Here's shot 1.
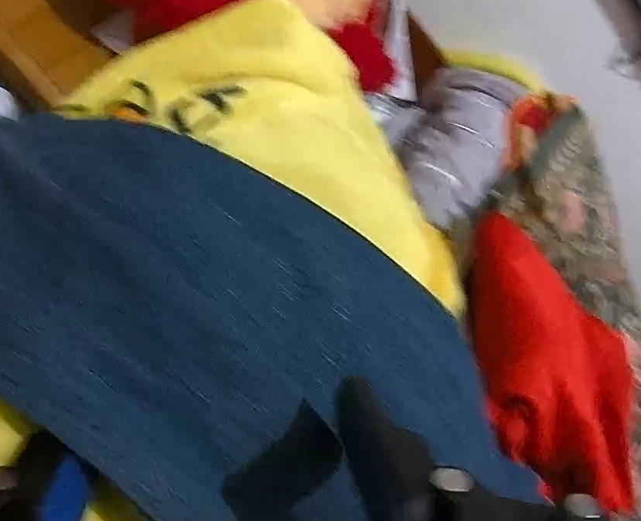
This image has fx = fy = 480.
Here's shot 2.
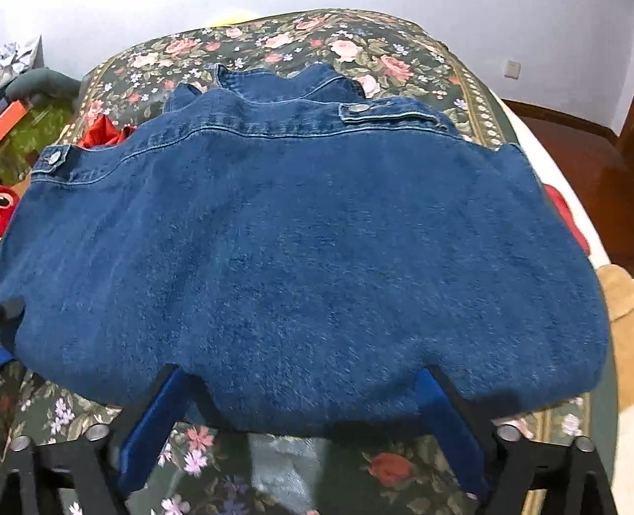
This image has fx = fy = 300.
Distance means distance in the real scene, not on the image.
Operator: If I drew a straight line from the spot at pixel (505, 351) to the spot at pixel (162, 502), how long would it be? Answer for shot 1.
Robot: approx. 26.1 centimetres
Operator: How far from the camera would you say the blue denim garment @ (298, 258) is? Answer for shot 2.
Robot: approx. 13.7 centimetres
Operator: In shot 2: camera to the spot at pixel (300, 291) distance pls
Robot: approx. 12.8 centimetres
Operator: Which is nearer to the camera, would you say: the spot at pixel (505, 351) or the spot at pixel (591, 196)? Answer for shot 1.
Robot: the spot at pixel (505, 351)
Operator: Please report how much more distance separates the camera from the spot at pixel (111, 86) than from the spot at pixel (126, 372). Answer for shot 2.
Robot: approx. 28.8 centimetres
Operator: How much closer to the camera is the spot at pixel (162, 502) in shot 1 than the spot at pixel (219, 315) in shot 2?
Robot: 4.3 centimetres
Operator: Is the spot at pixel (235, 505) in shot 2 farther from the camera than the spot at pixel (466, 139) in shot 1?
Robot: no
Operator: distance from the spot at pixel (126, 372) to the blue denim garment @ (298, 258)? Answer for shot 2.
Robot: approx. 9.7 centimetres
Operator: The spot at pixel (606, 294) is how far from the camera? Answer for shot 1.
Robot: approx. 58.7 centimetres
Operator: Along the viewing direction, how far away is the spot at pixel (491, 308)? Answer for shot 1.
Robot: approx. 32.9 centimetres
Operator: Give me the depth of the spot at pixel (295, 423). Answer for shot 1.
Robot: approx. 10.4 centimetres
